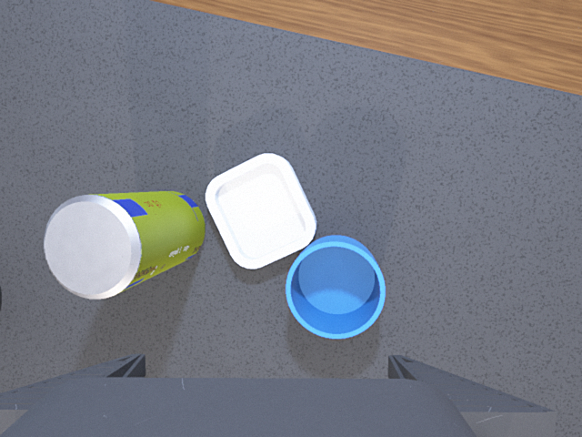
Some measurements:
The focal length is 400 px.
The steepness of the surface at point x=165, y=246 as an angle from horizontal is 90 degrees.
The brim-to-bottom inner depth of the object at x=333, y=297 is 44 mm.
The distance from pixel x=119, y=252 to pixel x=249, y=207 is 128 mm.
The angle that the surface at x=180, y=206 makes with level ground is 90 degrees.
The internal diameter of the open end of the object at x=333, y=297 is 68 mm.
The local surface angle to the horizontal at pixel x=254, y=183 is 0 degrees.
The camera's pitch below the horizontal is 81 degrees.
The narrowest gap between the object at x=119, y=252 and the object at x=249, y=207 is 12 mm.
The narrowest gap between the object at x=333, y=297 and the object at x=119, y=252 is 85 mm.
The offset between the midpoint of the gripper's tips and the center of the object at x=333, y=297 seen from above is 25 mm.
